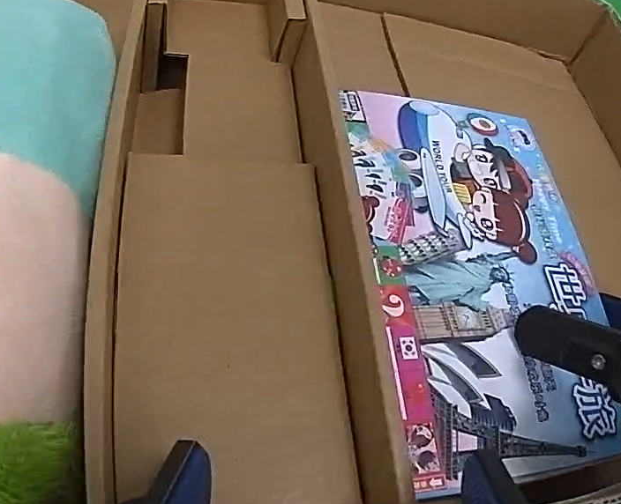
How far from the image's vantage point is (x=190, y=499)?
9.4 cm

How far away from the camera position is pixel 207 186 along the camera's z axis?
0.604ft

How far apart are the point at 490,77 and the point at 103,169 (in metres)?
0.293

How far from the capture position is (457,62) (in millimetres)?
353

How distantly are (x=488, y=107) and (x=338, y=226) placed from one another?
0.676 feet

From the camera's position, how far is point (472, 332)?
0.188m

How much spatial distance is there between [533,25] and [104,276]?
0.381 meters

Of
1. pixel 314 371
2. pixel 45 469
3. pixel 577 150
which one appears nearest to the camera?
pixel 45 469

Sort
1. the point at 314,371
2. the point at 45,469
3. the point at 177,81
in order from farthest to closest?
the point at 177,81 → the point at 314,371 → the point at 45,469

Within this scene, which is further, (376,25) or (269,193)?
(376,25)

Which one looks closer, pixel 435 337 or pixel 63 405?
pixel 63 405

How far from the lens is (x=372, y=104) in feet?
0.807

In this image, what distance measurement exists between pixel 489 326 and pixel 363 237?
0.063 meters

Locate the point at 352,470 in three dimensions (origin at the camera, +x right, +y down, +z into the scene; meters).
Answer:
(0.011, 0.060, 0.140)

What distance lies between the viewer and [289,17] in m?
0.233

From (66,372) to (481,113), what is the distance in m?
0.230

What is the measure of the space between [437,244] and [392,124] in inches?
2.58

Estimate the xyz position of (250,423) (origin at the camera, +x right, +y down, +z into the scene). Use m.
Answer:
(-0.017, 0.046, 0.142)

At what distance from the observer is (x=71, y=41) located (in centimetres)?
15.3

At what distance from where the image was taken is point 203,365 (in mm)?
148

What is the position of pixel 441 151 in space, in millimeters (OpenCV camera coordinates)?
(59, -46, 238)

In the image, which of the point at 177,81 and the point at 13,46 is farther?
the point at 177,81

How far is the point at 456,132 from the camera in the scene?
24.8 centimetres
